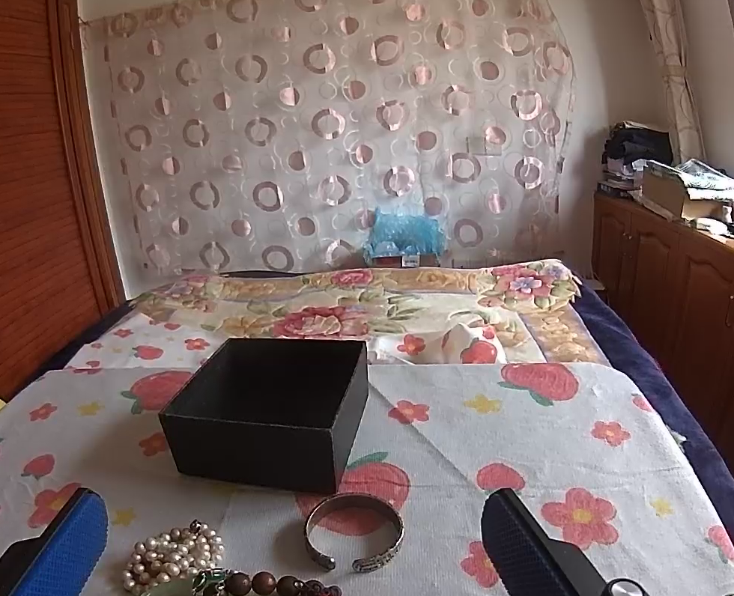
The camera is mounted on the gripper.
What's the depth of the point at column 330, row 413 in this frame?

around 14.5 inches

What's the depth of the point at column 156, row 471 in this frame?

around 12.3 inches

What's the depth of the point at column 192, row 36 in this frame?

around 73.6 inches

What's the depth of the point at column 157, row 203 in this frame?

around 84.8 inches

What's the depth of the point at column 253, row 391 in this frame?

around 15.8 inches

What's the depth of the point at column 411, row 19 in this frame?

around 72.9 inches

